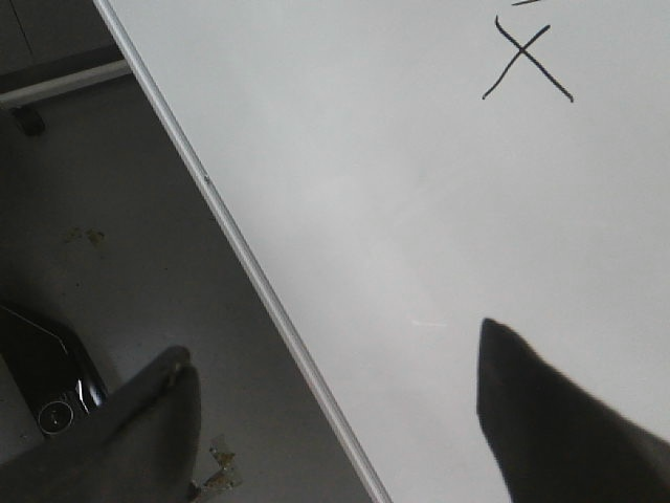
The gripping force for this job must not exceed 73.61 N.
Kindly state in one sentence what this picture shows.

The picture shows a white surface with dark drawn marks, seen above a dark grey floor from behind two dark gripper fingers.

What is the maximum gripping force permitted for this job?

The maximum permitted gripping force is 73.61 N.

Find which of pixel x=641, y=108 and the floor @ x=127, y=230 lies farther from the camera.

floor @ x=127, y=230

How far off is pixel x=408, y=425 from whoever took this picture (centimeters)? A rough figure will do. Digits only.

37

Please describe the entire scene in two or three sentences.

A smooth white surface with a narrow metallic edge fills much of the view and carries a few dark hand-drawn strokes. Beyond its edge lies a dark grey floor with some scuffed patches and a glossy black object bearing a round detail. Two blurred dark gripper fingers appear in the foreground.

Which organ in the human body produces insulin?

The pancreas.

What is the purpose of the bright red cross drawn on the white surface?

The cross is black, not red; its purpose is not evident.

